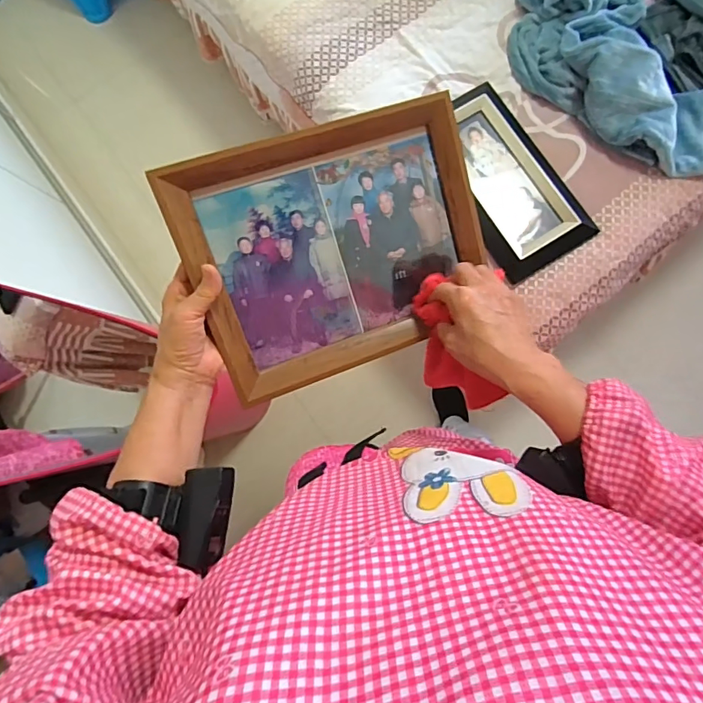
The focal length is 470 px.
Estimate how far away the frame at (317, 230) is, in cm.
46.7
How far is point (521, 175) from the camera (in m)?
0.923
